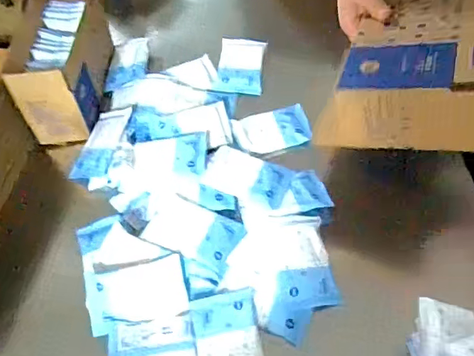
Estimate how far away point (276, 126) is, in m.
0.805
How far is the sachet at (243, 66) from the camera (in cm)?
90.1
